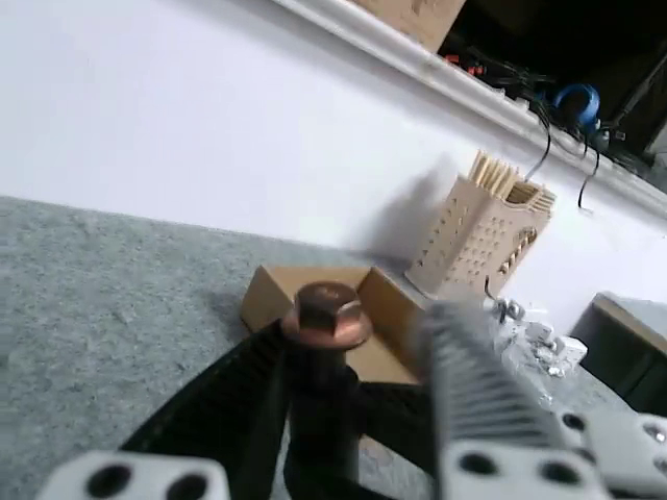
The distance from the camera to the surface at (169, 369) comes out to 31 centimetres.
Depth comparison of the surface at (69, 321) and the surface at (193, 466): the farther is the surface at (69, 321).
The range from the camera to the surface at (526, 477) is 7 centimetres.
